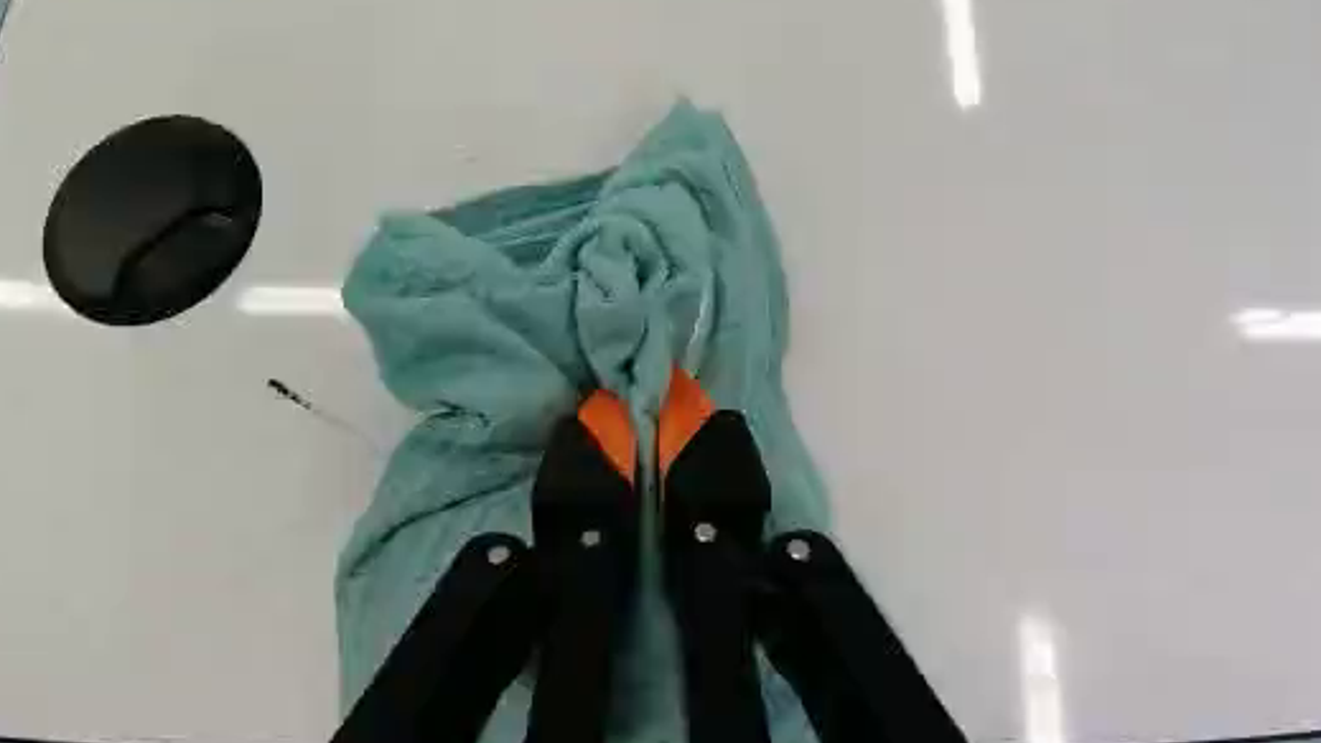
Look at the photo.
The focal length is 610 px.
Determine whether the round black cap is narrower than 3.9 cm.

nope

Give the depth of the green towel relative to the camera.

17.7 cm

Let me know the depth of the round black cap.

24.0 cm

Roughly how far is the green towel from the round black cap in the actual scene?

22.0 cm

